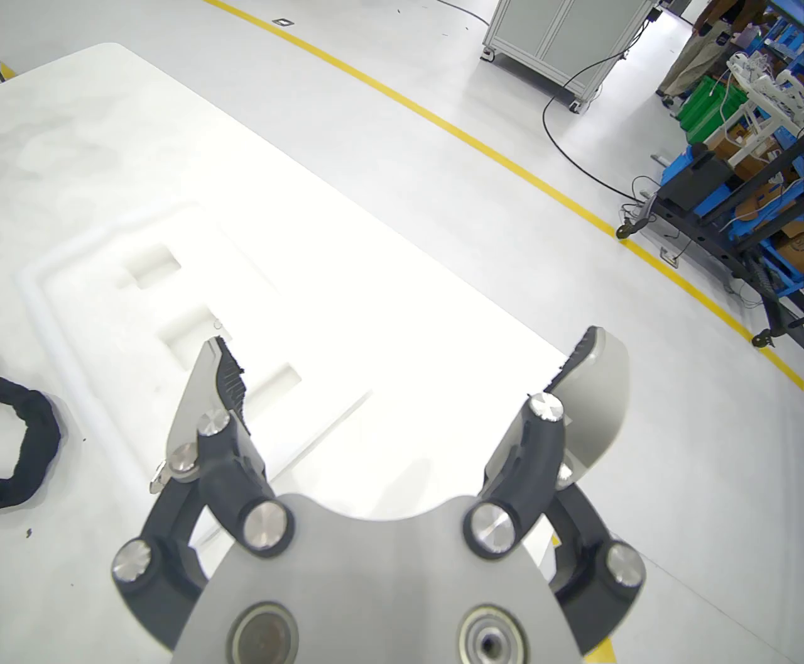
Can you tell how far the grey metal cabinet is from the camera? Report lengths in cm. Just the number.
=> 198.4
